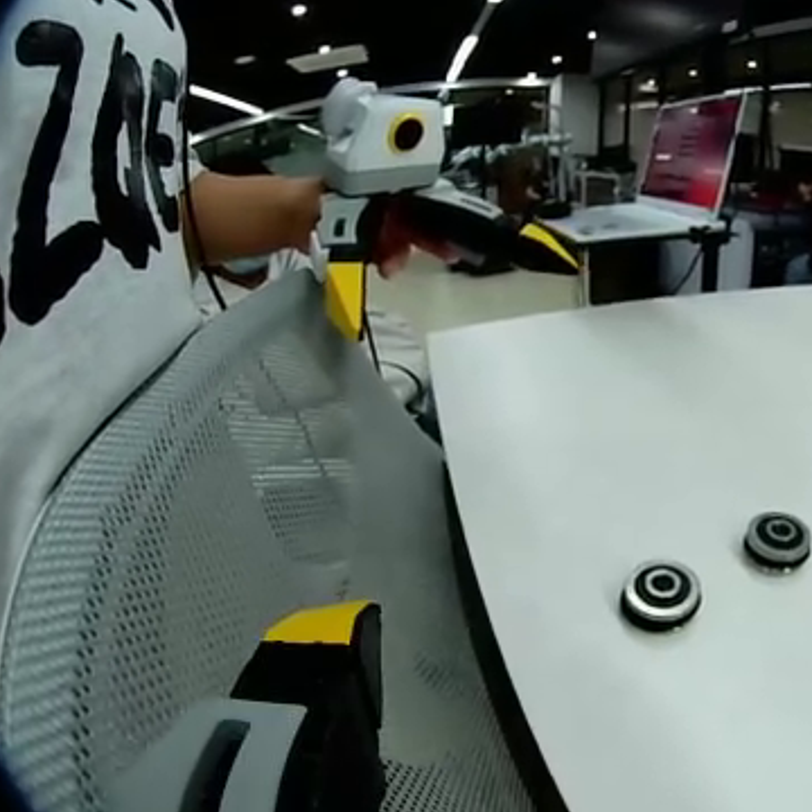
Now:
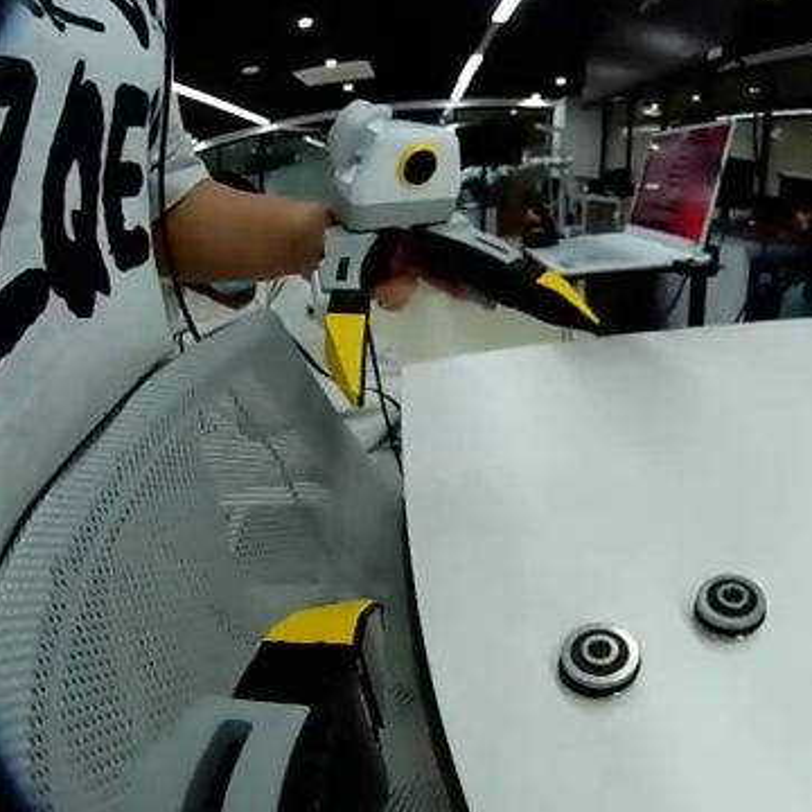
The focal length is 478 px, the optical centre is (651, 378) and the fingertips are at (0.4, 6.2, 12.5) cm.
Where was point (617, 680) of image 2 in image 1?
[680, 612]
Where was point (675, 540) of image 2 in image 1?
[712, 483]
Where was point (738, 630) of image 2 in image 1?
[787, 563]
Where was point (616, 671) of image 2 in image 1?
[679, 603]
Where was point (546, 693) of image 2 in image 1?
[610, 631]
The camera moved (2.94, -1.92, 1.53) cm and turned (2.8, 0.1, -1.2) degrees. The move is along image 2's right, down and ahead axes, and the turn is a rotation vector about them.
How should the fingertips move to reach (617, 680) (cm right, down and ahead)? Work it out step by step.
Match in image 1: (680, 612)
Lens distortion: too large to triangulate
Estimated depth ~ 20.5 cm
Right of the camera ~ -1.7 cm
Down from the camera ~ 15.1 cm
Offset = (right, down, depth) - fingertips = (-1.7, 15.1, 20.5) - (0.4, 6.2, 12.5) = (-2.1, 8.9, 8.0) cm
Between the fingers? no
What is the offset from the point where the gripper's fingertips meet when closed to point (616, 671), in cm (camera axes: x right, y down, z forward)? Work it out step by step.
Match in image 1: (679, 603)
Lens distortion: too large to triangulate
Estimated depth ~ 21.0 cm
Right of the camera ~ -1.8 cm
Down from the camera ~ 14.8 cm
Offset = (right, down, depth) - fingertips = (-1.8, 14.8, 21.0) - (0.4, 6.2, 12.5) = (-2.2, 8.6, 8.5) cm
Between the fingers? no
